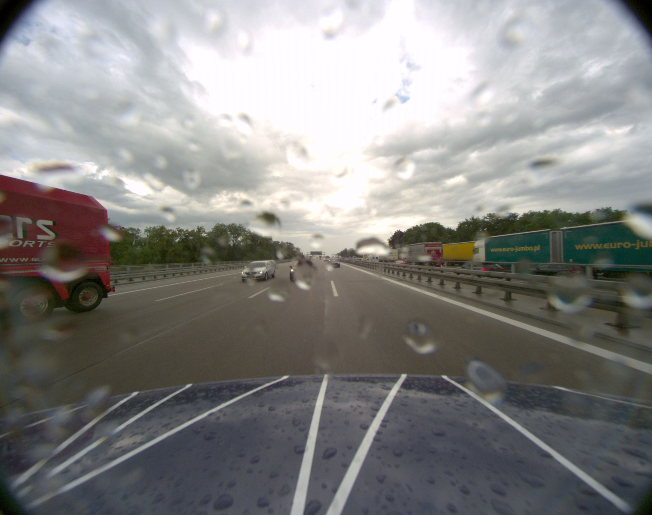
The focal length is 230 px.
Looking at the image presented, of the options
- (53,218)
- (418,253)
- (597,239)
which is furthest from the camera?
(418,253)

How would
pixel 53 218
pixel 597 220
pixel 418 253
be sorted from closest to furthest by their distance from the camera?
pixel 53 218, pixel 418 253, pixel 597 220

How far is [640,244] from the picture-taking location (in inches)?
536

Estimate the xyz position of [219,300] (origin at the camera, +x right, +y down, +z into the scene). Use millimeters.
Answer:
(-4481, 1691, 9554)

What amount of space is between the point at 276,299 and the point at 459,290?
25.1 ft

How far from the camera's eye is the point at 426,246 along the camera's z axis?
3353 centimetres

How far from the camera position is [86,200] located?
804 cm

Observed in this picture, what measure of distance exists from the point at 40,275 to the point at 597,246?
28.3m

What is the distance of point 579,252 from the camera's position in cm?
1699

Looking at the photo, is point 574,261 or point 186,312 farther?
point 574,261

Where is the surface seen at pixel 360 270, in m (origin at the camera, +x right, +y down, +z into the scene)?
(3.79, 1.20, 25.96)

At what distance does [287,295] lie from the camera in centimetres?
1054

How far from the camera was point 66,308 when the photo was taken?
7007mm

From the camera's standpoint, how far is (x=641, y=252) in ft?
44.6

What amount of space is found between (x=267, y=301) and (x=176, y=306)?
11.2 feet

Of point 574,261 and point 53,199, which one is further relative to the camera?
point 574,261

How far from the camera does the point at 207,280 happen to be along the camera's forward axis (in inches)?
785

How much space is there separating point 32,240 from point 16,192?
126 cm

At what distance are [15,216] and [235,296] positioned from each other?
21.6 ft

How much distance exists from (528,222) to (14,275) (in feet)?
270

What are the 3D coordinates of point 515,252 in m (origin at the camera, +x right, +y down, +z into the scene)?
(18.66, -0.80, 22.74)

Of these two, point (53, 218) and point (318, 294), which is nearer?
point (53, 218)

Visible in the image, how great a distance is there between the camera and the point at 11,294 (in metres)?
5.71
